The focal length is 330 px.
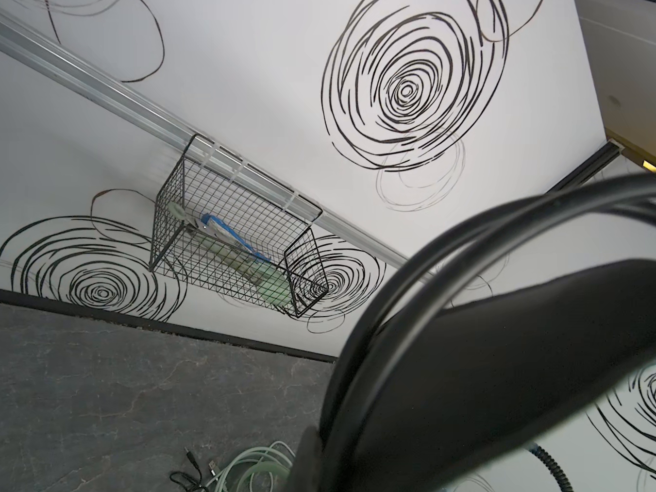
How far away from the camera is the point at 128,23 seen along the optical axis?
0.41 metres

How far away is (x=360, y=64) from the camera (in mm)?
508

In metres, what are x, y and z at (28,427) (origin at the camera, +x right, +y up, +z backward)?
(-0.443, -0.251, -0.479)

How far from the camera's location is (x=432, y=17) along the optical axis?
1.602ft

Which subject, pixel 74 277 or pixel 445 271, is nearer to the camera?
pixel 445 271

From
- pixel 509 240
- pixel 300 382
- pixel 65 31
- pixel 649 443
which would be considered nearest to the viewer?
pixel 509 240

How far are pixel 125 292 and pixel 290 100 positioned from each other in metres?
0.51

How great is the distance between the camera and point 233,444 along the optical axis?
672 mm

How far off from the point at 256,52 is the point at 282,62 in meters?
0.04

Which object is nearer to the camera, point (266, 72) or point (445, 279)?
point (445, 279)

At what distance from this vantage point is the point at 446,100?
0.59 meters

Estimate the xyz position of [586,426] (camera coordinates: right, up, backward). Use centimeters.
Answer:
(54.1, -35.3, -66.2)

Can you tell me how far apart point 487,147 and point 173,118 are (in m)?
0.60

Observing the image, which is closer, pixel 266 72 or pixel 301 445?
pixel 301 445

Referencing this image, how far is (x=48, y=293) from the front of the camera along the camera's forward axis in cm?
62.7

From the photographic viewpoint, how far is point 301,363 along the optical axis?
96.5 centimetres

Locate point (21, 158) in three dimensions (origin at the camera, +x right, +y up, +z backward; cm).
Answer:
(-44.5, 11.8, -47.9)

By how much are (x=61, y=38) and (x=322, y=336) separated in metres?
0.85

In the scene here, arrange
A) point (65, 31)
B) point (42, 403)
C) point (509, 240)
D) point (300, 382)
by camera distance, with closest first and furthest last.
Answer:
point (509, 240)
point (65, 31)
point (42, 403)
point (300, 382)

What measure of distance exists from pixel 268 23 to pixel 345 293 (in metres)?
0.63

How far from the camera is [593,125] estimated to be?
0.72 metres

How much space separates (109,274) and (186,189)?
277mm

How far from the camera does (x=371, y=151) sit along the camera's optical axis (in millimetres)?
617
